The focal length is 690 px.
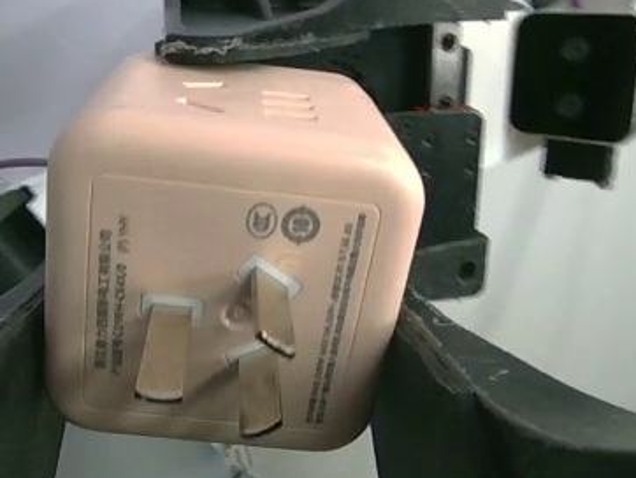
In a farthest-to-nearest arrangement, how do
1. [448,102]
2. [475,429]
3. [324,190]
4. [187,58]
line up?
[448,102], [187,58], [324,190], [475,429]

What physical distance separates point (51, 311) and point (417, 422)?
5.7 cm

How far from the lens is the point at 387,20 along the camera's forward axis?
0.177 m

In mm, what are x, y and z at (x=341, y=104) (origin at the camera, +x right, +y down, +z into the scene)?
(4, -23, 119)

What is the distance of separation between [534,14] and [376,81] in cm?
5.7

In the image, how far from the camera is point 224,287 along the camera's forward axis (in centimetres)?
10.3

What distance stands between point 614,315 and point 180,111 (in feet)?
4.670

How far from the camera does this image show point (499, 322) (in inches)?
50.90

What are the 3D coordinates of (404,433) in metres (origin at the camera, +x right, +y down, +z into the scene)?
(0.013, 0.030, 0.111)

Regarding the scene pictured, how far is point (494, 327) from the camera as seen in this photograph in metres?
1.296

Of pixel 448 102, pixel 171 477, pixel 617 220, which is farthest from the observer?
pixel 617 220

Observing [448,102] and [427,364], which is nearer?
[427,364]

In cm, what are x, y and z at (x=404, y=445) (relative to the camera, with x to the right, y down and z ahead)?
(1.3, 3.2, 11.1)

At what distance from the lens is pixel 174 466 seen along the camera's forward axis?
75.1 cm

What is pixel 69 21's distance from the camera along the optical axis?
26.45 inches

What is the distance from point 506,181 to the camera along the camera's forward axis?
105.0 centimetres

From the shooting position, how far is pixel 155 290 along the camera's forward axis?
0.102 m

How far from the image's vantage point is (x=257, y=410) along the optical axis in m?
0.105

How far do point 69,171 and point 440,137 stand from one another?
0.152m

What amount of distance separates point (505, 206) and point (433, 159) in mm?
900

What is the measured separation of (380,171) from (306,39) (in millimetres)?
60

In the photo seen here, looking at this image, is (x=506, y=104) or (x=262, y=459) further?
(x=262, y=459)

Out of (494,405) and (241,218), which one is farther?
(241,218)
